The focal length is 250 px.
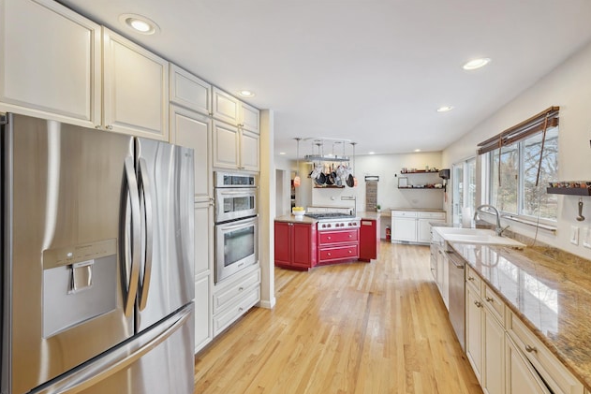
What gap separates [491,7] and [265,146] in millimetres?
2146

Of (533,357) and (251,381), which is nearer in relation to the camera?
(533,357)

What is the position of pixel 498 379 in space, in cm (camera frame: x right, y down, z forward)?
(111, 100, 138)

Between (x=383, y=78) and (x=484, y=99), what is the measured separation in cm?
130

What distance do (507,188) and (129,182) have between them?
3.71 meters

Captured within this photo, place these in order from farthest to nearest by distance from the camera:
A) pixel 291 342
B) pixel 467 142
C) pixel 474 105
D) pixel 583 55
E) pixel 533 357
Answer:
pixel 467 142, pixel 474 105, pixel 291 342, pixel 583 55, pixel 533 357

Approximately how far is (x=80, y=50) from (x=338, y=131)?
11.2ft

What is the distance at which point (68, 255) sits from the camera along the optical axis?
40.2 inches

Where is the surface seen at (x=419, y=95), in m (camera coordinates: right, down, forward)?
(1.23, -1.00, 2.51)

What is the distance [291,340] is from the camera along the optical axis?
2.36 m

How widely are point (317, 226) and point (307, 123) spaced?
1.83 metres

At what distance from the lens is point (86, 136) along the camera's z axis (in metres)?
1.09

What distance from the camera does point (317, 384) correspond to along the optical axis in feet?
5.98

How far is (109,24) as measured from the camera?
1416 millimetres

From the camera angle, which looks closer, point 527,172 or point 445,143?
point 527,172

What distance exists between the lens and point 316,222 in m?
4.43

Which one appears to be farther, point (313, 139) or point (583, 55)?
point (313, 139)

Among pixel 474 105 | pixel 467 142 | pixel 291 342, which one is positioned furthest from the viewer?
pixel 467 142

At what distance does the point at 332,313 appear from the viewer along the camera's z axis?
2875mm

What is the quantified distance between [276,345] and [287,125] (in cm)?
286

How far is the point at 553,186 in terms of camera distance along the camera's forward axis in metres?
1.78

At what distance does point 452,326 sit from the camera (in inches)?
96.4

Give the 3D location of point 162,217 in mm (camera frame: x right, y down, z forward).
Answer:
(-769, 120, 1458)
